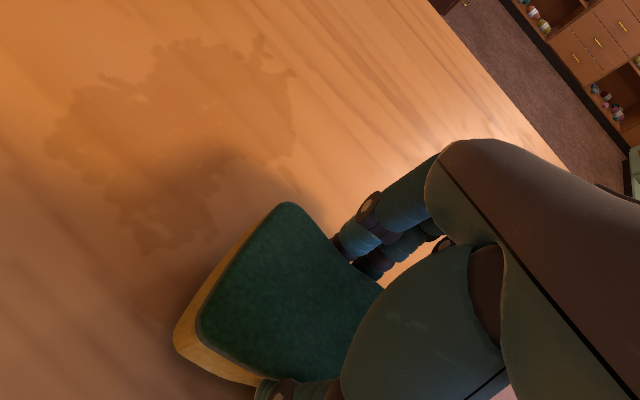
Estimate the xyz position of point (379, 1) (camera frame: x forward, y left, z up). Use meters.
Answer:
(0.412, -0.059, 0.198)

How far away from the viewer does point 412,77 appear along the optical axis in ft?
1.242

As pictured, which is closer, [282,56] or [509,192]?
[509,192]

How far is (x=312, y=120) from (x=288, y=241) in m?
0.130

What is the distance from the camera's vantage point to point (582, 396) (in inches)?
2.09

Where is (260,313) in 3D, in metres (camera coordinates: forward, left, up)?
(0.139, 0.020, -0.038)

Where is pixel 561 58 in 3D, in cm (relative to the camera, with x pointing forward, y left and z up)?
(345.3, -201.9, 118.3)

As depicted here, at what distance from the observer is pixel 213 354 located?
5.30 inches

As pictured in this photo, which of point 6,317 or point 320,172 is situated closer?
point 6,317

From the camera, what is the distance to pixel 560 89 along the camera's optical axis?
133.44 inches

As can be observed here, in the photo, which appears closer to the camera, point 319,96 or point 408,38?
point 319,96

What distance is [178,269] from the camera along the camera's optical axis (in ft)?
0.571

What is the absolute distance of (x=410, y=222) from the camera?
14.8 centimetres

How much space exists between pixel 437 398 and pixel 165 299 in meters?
0.120

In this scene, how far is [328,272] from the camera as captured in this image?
0.532ft

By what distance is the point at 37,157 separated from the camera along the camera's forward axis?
0.162 metres

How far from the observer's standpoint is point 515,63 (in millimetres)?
2993

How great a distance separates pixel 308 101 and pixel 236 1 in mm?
84

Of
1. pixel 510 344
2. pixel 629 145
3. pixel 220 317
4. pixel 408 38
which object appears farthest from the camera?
pixel 629 145

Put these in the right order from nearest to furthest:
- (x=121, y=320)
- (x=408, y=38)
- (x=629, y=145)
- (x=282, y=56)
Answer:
(x=121, y=320)
(x=282, y=56)
(x=408, y=38)
(x=629, y=145)

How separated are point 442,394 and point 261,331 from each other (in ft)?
0.235

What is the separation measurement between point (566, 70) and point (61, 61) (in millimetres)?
4159

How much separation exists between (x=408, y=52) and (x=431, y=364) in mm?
368
